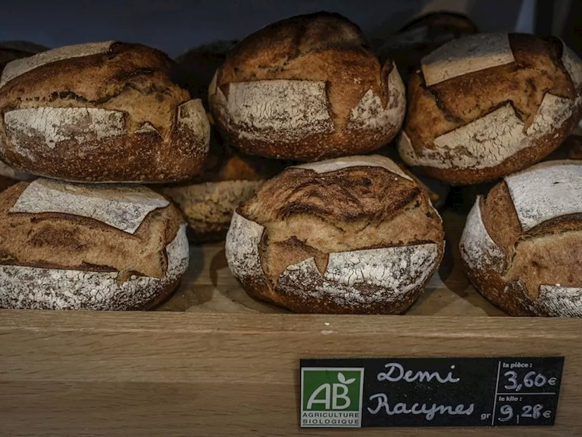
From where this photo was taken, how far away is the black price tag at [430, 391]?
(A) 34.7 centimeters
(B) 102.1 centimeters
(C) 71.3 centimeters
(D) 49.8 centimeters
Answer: C
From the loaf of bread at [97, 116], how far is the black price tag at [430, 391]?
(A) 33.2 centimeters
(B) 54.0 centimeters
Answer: A
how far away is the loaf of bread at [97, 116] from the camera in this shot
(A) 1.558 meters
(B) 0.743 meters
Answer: B
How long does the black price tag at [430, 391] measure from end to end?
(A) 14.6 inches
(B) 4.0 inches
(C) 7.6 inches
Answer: C
